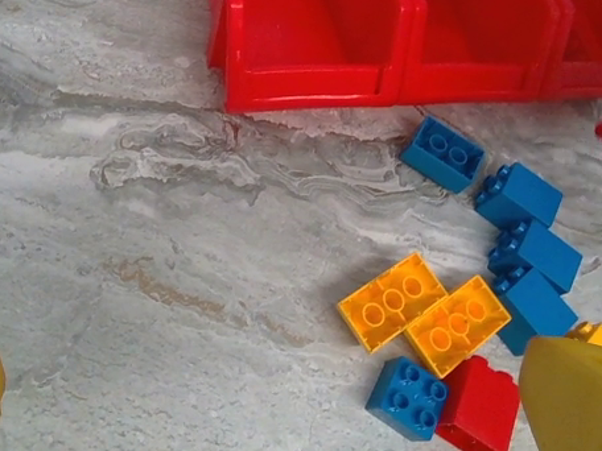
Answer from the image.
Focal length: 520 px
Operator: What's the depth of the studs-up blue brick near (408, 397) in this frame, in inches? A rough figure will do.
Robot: about 11 inches
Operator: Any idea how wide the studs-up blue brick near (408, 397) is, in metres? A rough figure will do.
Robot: about 0.04 metres
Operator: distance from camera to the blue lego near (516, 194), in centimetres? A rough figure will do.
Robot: about 34 centimetres
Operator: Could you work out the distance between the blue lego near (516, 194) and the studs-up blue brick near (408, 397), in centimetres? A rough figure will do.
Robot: about 16 centimetres
